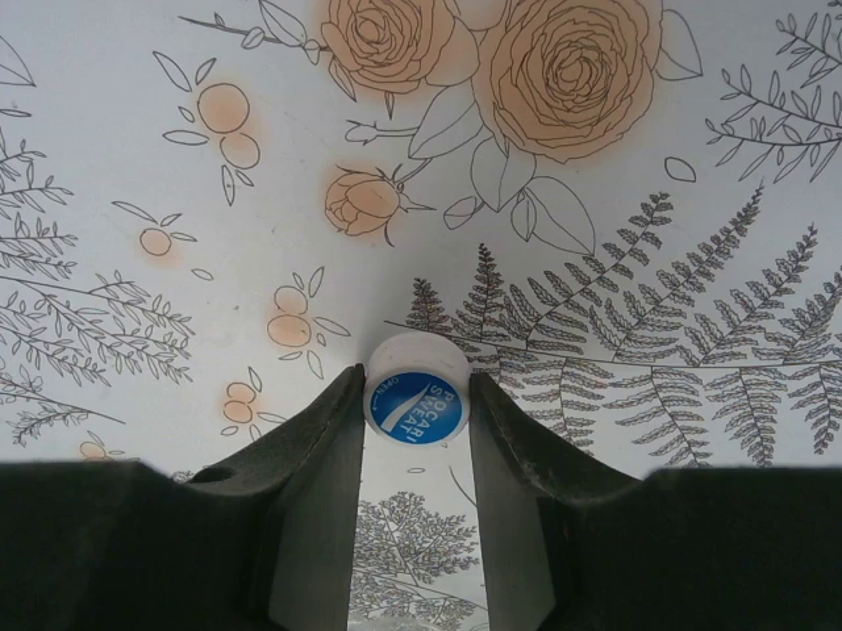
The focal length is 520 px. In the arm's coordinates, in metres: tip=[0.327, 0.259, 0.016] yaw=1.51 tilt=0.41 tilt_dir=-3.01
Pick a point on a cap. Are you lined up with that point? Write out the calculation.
Cap: at (417, 402)
Where the gripper would land: (417, 379)
Error right in the image ≈ 0.002 m
Error up in the image ≈ 0.004 m
Image right, in the arm's axes = (cos(yaw), sin(yaw)) = (cos(1.51), sin(1.51)) = (0.061, 0.998)
Image up, in the arm's axes = (-sin(yaw), cos(yaw)) = (-0.998, 0.061)
Move = error right × image right + error up × image up = 0.002 × (0.061, 0.998) + 0.004 × (-0.998, 0.061) = (-0.004, 0.002) m
New position = tip + move = (0.327, 0.259) + (-0.004, 0.002) = (0.323, 0.261) m
Distance to move = √((-0.004)² + 0.002²) = 0.004 m
Lined up (within 0.02 m)? 0.004 < 0.02, so yes
